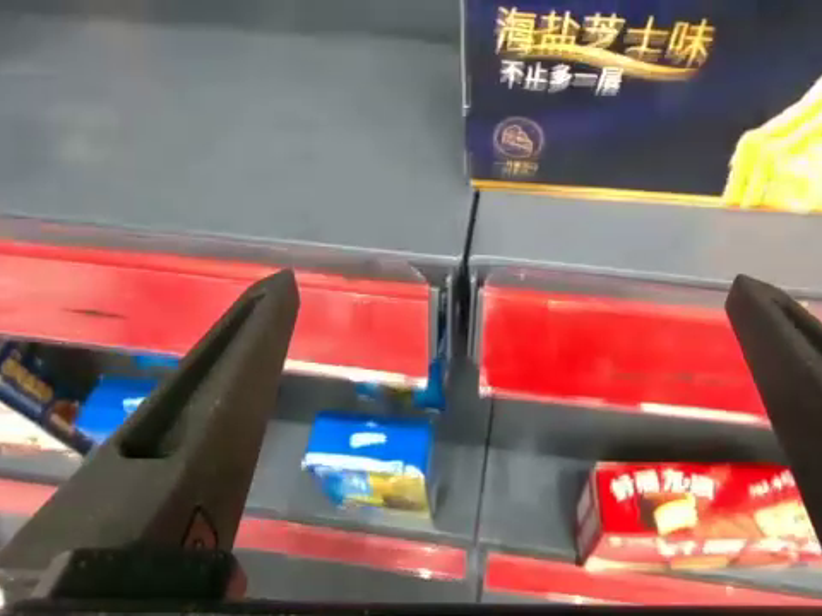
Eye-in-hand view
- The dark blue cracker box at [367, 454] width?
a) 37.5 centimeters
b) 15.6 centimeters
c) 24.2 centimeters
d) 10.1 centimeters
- d
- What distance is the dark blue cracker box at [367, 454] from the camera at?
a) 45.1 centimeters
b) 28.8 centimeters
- a
